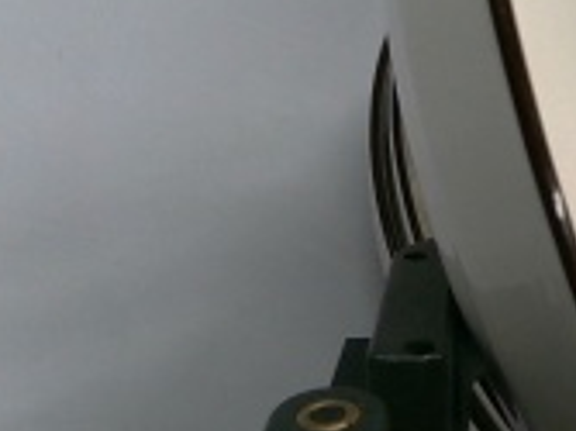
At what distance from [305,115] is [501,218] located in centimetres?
11.2

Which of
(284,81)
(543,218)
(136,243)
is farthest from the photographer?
(284,81)

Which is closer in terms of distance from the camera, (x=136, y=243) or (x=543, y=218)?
(x=543, y=218)

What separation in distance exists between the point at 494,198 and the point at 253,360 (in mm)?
85

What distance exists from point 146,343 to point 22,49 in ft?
0.209

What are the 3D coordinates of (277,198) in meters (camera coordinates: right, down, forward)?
(-0.002, -0.003, 0.164)

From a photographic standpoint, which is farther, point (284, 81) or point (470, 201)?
point (284, 81)

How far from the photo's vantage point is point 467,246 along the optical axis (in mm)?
74

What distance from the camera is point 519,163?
65mm

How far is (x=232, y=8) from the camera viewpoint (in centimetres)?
18.6

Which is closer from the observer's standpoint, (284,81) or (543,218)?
(543,218)

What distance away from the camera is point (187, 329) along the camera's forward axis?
144 millimetres

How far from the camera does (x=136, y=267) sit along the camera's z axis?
5.77 inches

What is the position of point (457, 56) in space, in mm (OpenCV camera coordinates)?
(16, -15, 70)

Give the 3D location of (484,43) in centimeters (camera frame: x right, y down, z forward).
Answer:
(1.8, -1.6, 6.7)

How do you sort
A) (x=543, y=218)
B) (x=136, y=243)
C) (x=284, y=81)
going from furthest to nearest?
1. (x=284, y=81)
2. (x=136, y=243)
3. (x=543, y=218)

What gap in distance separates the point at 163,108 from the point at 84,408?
0.210 feet

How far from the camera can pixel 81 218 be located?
5.82 inches

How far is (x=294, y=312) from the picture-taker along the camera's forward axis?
15.2cm

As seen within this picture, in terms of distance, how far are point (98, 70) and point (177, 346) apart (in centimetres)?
6.0

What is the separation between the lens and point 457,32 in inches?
2.75

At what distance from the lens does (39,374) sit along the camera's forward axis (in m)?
0.132
